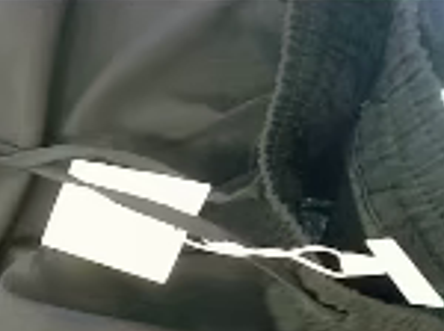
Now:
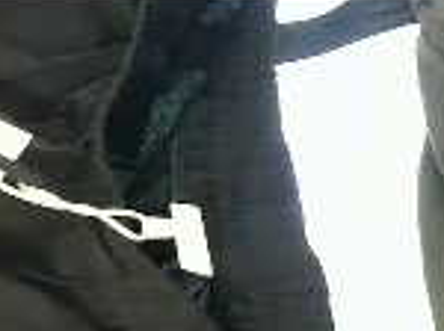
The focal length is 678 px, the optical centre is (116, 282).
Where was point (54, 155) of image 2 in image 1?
[240, 198]
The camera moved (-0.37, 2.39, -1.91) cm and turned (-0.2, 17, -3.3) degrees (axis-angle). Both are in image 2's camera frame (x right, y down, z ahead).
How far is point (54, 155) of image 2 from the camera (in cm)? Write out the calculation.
Same point in image 1: (240, 198)
Lens distortion: small
Without the rotation = (240, 198) rotated by (0.2, -17, 3.3) degrees = (42, 198)
Shift in y = 198 - 155 = 43 px
Pixels from centre = 198 - 282 = -84 px
Depth = (focal length * move down - pixels from centre * move ahead) / shift = (678 * 2.39 - (-84) * (-1.91)) / 43 = (1620.42 - 160.44) / 43 = 1459.98 / 43 = 34.0 cm
